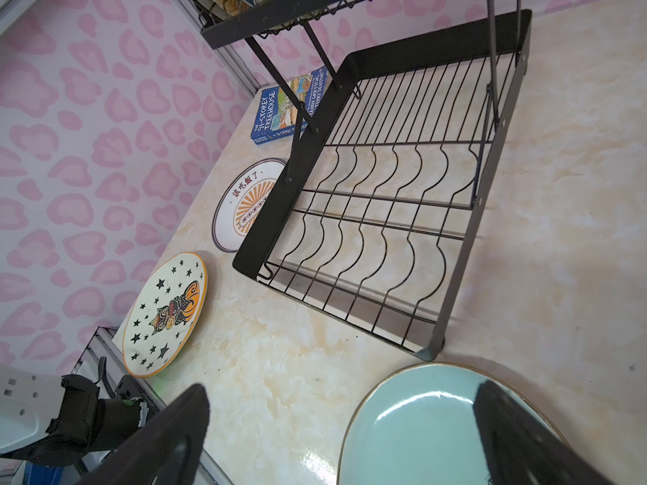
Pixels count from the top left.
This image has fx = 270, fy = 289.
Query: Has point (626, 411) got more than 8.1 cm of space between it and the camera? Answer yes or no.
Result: yes
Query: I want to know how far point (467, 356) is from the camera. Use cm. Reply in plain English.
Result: Point (467, 356) has a depth from the camera of 25.8 cm.
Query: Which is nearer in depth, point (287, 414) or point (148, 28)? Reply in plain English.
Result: Checking point (287, 414) against point (148, 28), the one with less depth is point (287, 414).
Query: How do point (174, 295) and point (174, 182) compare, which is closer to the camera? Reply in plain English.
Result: Between point (174, 182) and point (174, 295), the nearer to the camera turns out to be point (174, 295).
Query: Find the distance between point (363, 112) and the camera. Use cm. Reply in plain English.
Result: Relative to the camera, point (363, 112) sits at a depth of 49.2 cm.
